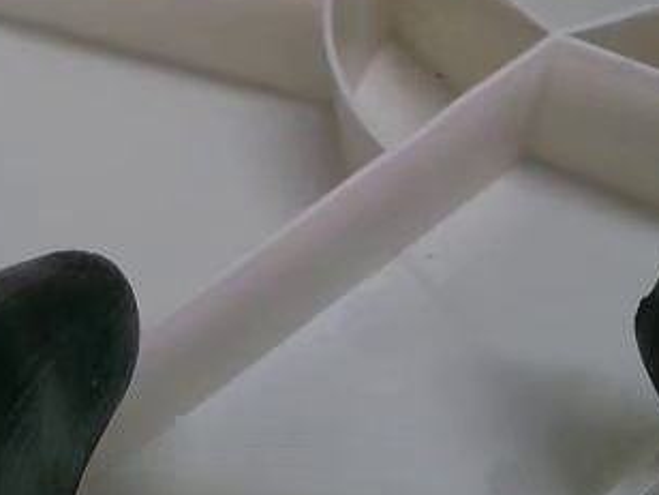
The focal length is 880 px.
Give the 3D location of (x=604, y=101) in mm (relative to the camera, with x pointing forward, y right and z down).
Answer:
(135, 42, -22)

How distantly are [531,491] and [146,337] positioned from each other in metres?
0.055

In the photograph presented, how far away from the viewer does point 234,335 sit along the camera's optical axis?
121 mm

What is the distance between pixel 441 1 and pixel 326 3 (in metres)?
0.023

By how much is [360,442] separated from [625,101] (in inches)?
2.49

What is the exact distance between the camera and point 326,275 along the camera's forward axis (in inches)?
4.90

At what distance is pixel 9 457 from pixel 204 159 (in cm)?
9.5

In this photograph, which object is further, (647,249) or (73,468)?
(647,249)

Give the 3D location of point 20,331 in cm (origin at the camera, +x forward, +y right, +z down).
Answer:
(7.6, -2.7, 0.7)

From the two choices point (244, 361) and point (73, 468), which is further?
point (244, 361)

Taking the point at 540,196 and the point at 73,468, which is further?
the point at 540,196

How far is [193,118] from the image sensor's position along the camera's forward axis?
0.159 meters

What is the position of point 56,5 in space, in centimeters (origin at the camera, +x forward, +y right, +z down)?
(15.4, -4.8, -4.3)

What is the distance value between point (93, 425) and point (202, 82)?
85mm

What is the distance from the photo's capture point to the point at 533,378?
0.401 feet

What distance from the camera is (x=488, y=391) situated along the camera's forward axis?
0.123 m

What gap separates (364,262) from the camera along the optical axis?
14.0cm

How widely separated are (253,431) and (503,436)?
0.113 feet

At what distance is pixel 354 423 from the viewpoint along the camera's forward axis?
12.2cm

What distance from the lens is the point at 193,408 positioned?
12.4cm

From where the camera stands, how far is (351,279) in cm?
13.1
